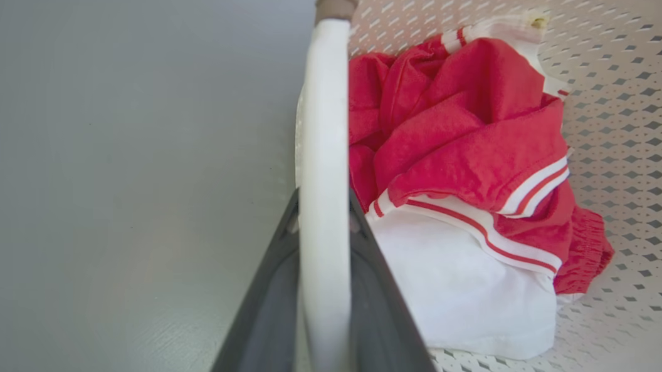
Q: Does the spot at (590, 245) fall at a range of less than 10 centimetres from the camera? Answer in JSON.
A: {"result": false}
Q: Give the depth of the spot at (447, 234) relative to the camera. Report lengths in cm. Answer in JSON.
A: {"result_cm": 18.2}
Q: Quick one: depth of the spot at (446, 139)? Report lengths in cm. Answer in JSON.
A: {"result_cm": 18.9}
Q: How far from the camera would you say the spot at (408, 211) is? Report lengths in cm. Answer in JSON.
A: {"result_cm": 18.6}
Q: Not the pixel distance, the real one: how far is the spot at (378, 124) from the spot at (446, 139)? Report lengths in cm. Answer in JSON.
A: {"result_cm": 4.5}
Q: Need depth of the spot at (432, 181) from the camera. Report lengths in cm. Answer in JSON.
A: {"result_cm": 17.6}
